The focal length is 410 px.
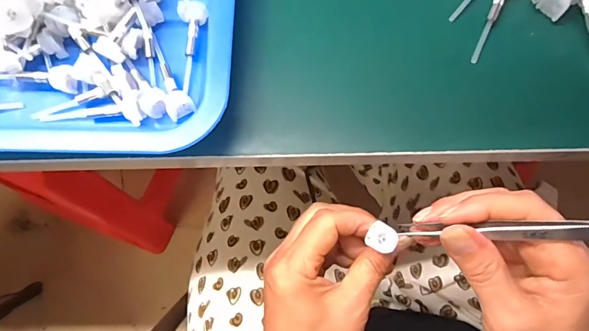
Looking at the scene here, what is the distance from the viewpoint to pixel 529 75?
29.0 cm

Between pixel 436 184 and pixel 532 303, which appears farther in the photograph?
pixel 436 184

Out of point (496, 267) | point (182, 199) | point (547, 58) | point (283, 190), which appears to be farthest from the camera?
point (182, 199)

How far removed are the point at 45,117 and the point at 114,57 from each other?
0.187ft

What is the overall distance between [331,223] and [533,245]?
0.107 m

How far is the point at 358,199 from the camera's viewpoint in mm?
632

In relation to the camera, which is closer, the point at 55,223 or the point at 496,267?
the point at 496,267

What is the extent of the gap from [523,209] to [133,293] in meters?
0.953

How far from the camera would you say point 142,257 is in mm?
1019

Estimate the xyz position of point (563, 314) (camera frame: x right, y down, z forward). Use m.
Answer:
(0.133, 0.073, 0.201)

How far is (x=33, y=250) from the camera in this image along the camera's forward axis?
38.19 inches

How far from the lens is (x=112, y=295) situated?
3.148 feet

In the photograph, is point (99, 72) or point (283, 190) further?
point (283, 190)

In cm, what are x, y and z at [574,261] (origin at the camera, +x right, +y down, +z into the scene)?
(13.8, 4.7, 20.0)

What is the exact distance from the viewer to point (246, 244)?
0.450m

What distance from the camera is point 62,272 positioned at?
965mm

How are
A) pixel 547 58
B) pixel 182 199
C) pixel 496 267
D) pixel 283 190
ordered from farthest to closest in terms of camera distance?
pixel 182 199
pixel 283 190
pixel 547 58
pixel 496 267

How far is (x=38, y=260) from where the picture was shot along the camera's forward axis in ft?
3.159

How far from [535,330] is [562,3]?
0.666 feet

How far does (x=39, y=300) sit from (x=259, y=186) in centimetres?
78.5

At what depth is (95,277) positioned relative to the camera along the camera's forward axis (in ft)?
3.161

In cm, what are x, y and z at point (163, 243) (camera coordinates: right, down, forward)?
(-30.0, 17.8, 93.1)

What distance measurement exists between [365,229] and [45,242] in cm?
97.0
